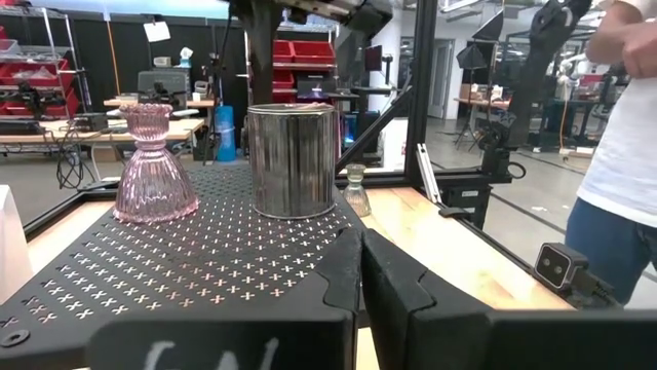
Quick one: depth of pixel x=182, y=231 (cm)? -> 25.5 centimetres
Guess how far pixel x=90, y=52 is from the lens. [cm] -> 429.2 centimetres
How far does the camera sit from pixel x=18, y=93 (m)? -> 2.242 metres
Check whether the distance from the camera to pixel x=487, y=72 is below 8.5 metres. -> yes
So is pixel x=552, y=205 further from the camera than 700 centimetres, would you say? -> no
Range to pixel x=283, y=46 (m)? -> 4.242 metres
